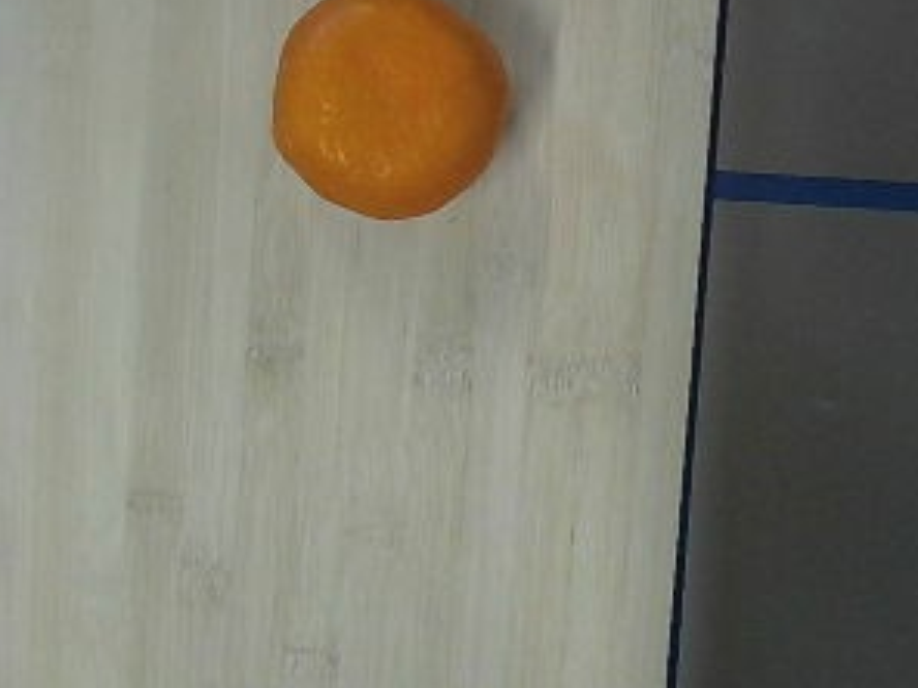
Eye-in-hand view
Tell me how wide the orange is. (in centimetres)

7.0cm

